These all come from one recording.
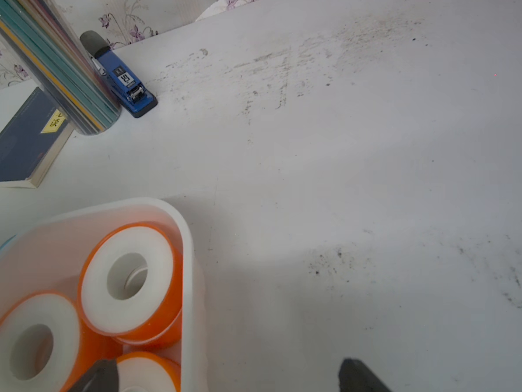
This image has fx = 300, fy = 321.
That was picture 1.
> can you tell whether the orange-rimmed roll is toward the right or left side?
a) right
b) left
b)
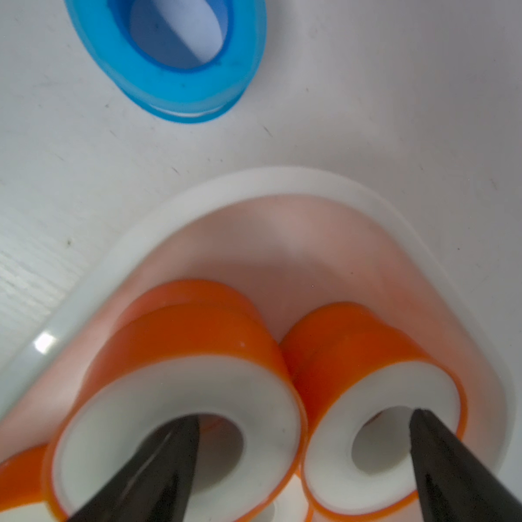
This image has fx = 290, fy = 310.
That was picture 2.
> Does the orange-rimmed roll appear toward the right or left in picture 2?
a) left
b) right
b)
